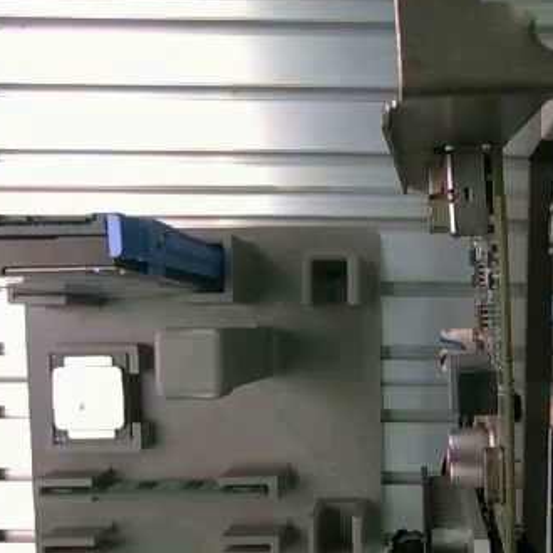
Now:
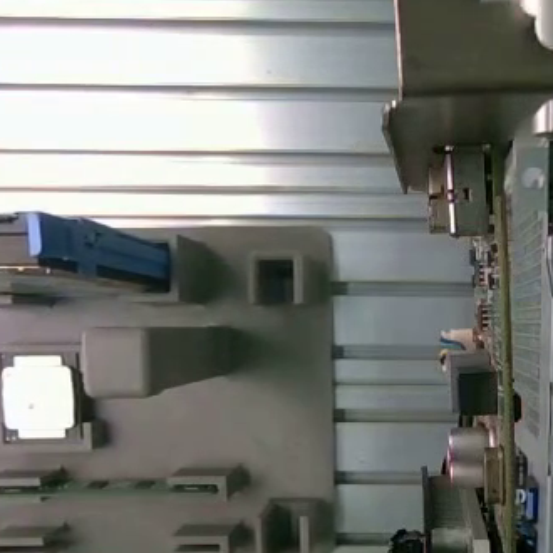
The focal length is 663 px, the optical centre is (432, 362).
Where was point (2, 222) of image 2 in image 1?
[80, 223]
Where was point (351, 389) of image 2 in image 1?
[397, 389]
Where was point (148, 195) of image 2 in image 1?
[196, 195]
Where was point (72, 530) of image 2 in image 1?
[121, 530]
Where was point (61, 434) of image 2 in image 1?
[110, 435]
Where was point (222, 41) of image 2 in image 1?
[271, 41]
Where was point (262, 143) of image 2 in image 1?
[311, 143]
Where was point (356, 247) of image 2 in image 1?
[401, 247]
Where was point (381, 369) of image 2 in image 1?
[429, 369]
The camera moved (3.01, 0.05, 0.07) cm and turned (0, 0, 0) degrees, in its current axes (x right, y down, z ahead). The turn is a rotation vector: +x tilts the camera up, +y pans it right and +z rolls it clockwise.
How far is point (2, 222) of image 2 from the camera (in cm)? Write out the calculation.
Match in image 1: (80, 223)
Lens distortion: too large to triangulate
Estimated depth ≈ 25.5 cm
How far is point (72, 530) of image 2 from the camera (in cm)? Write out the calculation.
Match in image 1: (121, 530)
Lens distortion: small
Without the rotation = (121, 530) rotated by (0, 0, 0) degrees = (121, 530)
Parallax in x = 121 − 72 = 49 px
Pixels from centre = 121 − 432 = -311 px
Depth = (focal length × move right − pixels from centre × move ahead) ÷ parallax = (663 × 3.01 − (-311) × 0.07) ÷ 49 = (1995.63 − (-21.77)) ÷ 49 = 2017.4 ÷ 49 = 41.2 cm
